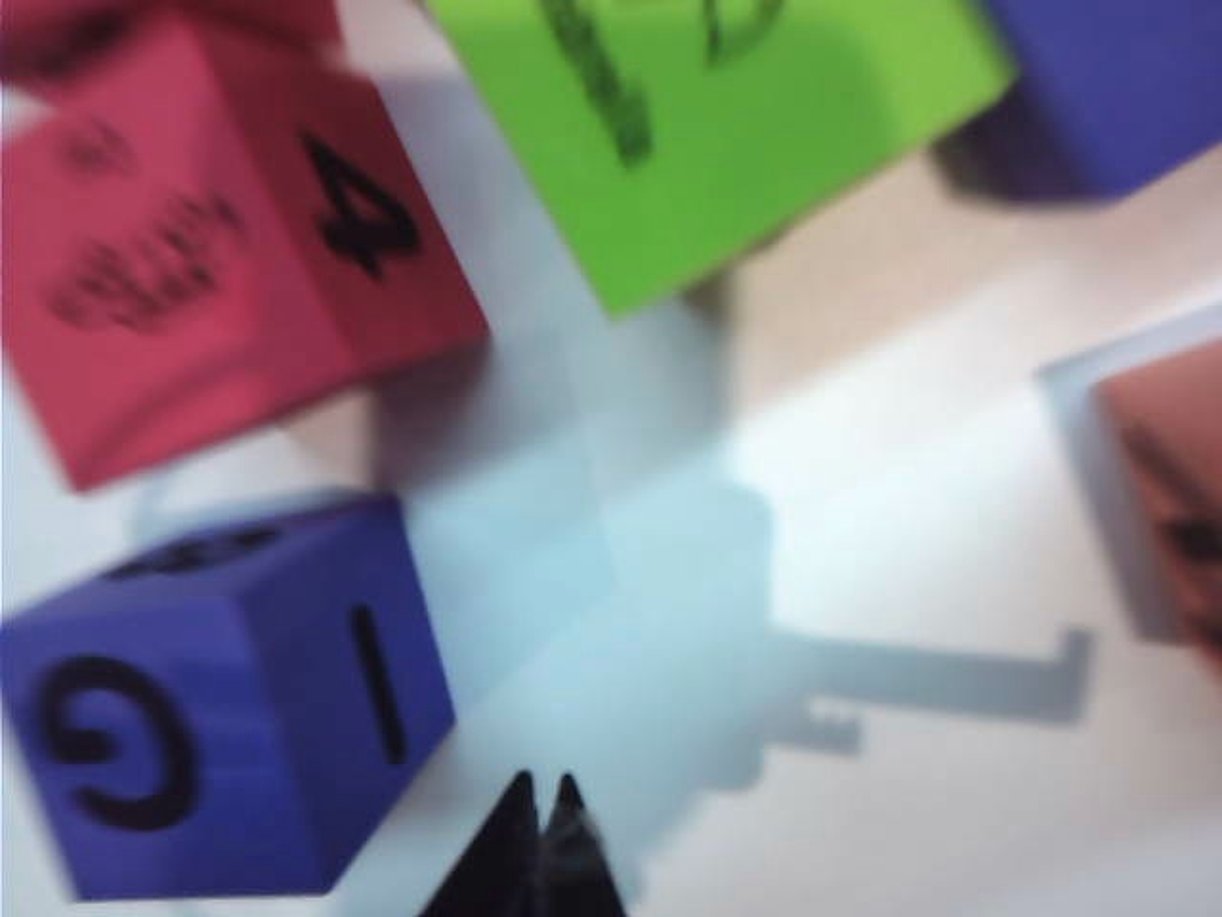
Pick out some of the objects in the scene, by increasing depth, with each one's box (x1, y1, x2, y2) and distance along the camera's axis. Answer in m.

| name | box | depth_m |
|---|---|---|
| blue cube | [962, 0, 1222, 201] | 0.087 |
| green cube | [432, 0, 1012, 313] | 0.097 |
| red cube | [2, 11, 487, 487] | 0.111 |
| blue cube | [0, 499, 454, 900] | 0.126 |
| red cube | [1100, 340, 1222, 661] | 0.135 |

